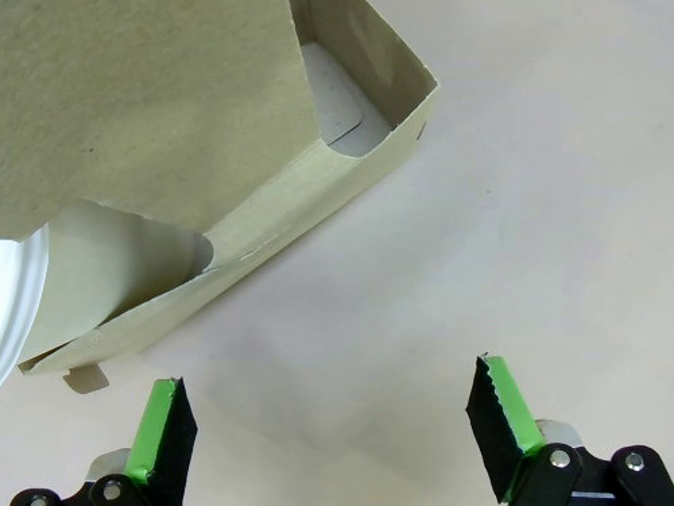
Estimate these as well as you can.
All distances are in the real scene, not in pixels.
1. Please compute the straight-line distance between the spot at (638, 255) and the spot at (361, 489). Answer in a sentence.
The direct distance between the spot at (638, 255) and the spot at (361, 489) works out to 192 mm.
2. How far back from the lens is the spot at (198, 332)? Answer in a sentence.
From the lens, the spot at (198, 332) is about 243 mm away.
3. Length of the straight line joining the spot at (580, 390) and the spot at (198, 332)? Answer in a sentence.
The vector from the spot at (580, 390) to the spot at (198, 332) has a length of 202 mm.
